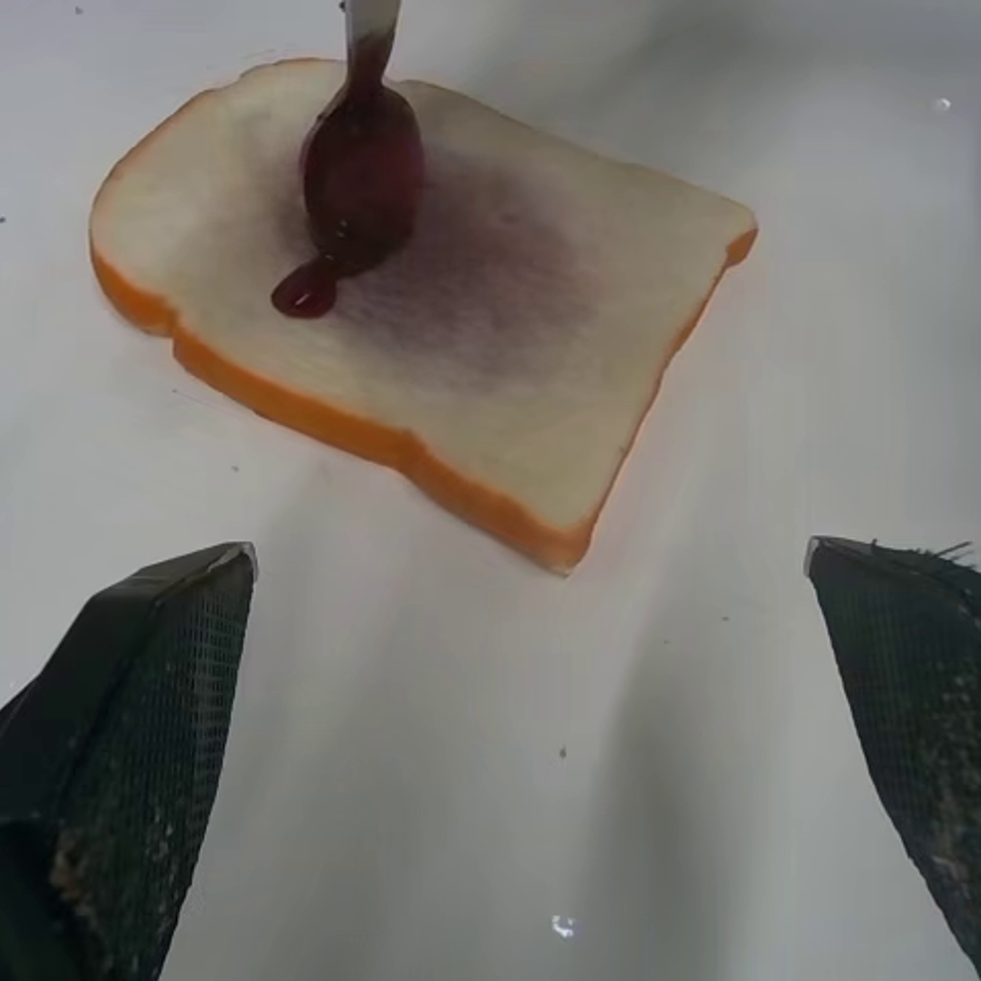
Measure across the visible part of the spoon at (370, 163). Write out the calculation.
Physical size ≈ 2.6 cm
Endpoints: (303, 150), (424, 175)
Size in pixels = √((424 - 303)² + (175 - 150)²) = 124 px
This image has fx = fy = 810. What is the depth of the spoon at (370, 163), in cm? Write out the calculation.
Distance = focal length × physical size / size in pixels = 810 × 2.6 / 124 = 17.0 cm
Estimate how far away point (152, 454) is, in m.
0.16
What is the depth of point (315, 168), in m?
0.16
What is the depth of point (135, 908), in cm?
6.8
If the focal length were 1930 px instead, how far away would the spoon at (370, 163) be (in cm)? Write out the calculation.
Distance = focal length × physical size / size in pixels = 1930 × 2.6 / 124 = 40.5 cm
